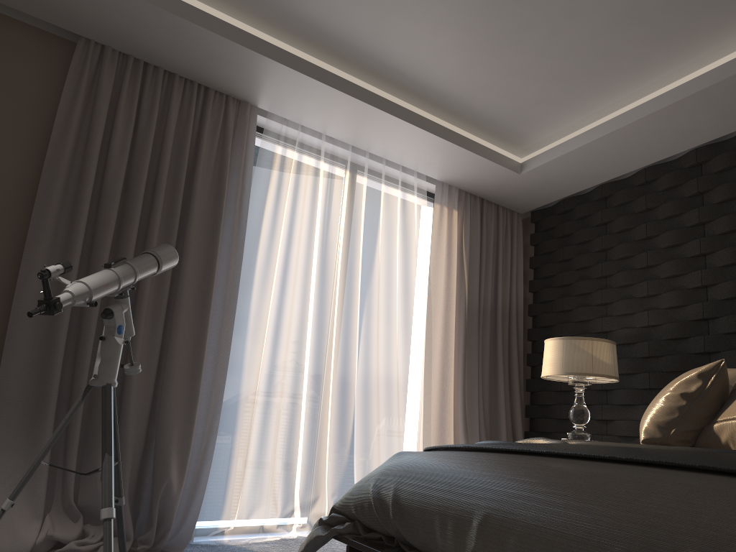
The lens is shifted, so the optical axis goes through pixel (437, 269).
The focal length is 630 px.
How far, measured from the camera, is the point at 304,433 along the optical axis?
12.7 feet

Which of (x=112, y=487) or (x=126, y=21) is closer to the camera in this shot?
(x=112, y=487)

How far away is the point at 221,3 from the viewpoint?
10.5 feet

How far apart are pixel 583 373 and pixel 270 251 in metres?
1.98

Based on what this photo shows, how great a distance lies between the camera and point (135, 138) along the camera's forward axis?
3.37m

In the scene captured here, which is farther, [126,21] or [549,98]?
[549,98]

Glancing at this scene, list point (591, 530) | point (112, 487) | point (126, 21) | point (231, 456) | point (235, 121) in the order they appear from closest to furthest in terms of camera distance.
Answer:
1. point (591, 530)
2. point (112, 487)
3. point (126, 21)
4. point (231, 456)
5. point (235, 121)

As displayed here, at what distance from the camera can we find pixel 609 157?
4231mm

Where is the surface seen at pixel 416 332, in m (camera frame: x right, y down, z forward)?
(-0.15, 0.45, 4.49)

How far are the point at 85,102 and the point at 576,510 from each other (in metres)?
3.11

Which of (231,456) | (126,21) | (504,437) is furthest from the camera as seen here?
(504,437)

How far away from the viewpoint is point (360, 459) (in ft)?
13.4

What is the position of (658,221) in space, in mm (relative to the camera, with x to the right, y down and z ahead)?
(1458, -316, 4167)

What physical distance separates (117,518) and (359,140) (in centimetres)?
261

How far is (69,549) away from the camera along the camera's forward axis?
2.74 meters

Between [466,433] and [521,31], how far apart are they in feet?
8.76

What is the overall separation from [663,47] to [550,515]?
2.70 m

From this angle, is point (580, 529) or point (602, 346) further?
point (602, 346)

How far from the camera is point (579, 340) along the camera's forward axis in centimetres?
369

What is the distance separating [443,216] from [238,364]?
1915 mm

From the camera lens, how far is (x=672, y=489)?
1.37m

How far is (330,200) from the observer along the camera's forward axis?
13.6 ft

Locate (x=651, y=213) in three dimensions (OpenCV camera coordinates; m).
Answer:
(1.45, -0.38, 4.27)
